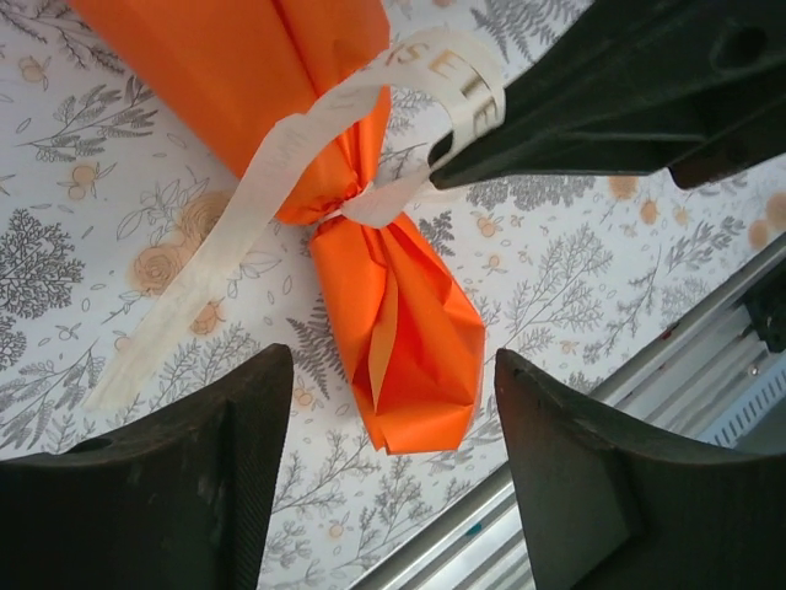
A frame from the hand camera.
fingers to the narrow sheer cream-white ribbon forward along the tool axis	0.040 meters
end effector approach offset of the cinched orange paper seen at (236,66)	0.152 meters
required lateral move for the narrow sheer cream-white ribbon	Right
the cinched orange paper left-right relation to gripper	Left
